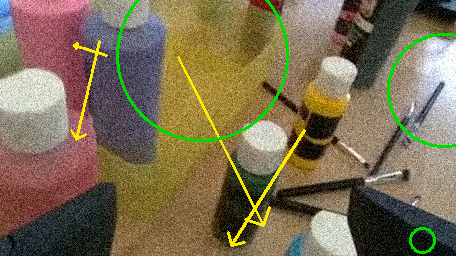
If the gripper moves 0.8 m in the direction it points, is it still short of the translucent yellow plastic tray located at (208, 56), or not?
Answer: no
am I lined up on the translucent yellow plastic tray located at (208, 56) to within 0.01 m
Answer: no
